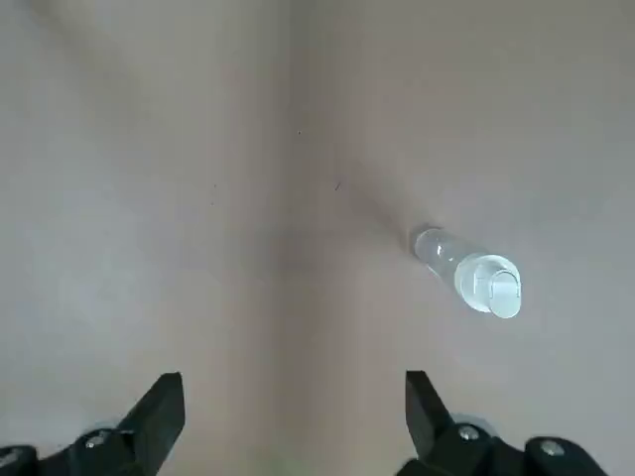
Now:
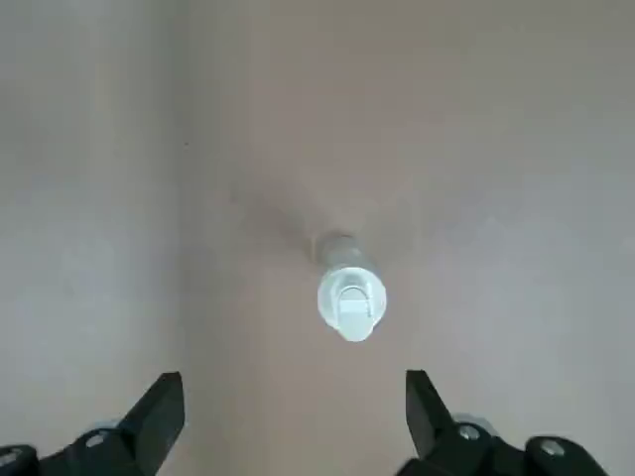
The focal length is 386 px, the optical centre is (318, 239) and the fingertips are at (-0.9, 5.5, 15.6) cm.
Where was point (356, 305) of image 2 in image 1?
[507, 287]
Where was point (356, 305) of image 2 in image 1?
[508, 287]
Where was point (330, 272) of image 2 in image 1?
[471, 258]
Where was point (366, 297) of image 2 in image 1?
[516, 281]
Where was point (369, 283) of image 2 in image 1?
[511, 268]
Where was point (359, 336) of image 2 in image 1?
[508, 314]
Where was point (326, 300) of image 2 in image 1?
[468, 284]
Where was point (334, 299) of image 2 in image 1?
[478, 283]
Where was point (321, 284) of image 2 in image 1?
[460, 268]
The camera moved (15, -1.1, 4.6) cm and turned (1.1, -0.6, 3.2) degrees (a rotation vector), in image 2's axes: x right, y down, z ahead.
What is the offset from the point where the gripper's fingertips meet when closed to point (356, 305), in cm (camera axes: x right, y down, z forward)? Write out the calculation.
Same point in image 1: (507, 287)
Lens distortion: small
Without the rotation = (507, 287) rotated by (-1.1, 0.6, -3.2) degrees = (515, 284)
Disparity in x = 515 - 356 = 159 px
Pixels from centre = 515 - 318 = 197 px
Depth = (focal length * move right - pixels from centre * move ahead) / disparity = (386 * 15 - 197 * 4.6) / 159 = (5790 - 906.2) / 159 = 4883.8 / 159 = 30.7 cm
Right of the camera = (x - centre x) * depth / focal length = (356 - 318) * 30.7 / 386 = 3.0 cm
Down from the camera = (y - centre y) * depth / focal length = (305 - 239) * 30.7 / 386 = 5.2 cm
From the fingertips = (right, down, depth) - fingertips = (3.0, 5.2, 30.7) - (-0.9, 5.5, 15.6) = (3.9, -0.3, 15.1) cm
Would closing now pinch that exact spot? no
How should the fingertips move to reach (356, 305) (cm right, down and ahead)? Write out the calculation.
Same point in image 1: (508, 287)
Lens distortion: small
Without the rotation = (508, 287) rotated by (-1.1, 0.6, -3.2) degrees = (516, 284)
Disparity in x = 516 - 356 = 160 px
Pixels from centre = 516 - 318 = 198 px
Depth = (focal length * move right - pixels from centre * move ahead) / disparity = (386 * 15 - 198 * 4.6) / 160 = (5790 - 910.8) / 160 = 4879.2 / 160 = 30.5 cm
Right of the camera = (x - centre x) * depth / focal length = (356 - 318) * 30.5 / 386 = 3.0 cm
Down from the camera = (y - centre y) * depth / focal length = (305 - 239) * 30.5 / 386 = 5.2 cm
From the fingertips = (right, down, depth) - fingertips = (3.0, 5.2, 30.5) - (-0.9, 5.5, 15.6) = (3.9, -0.3, 14.9) cm
Would closing now pinch that exact spot? no
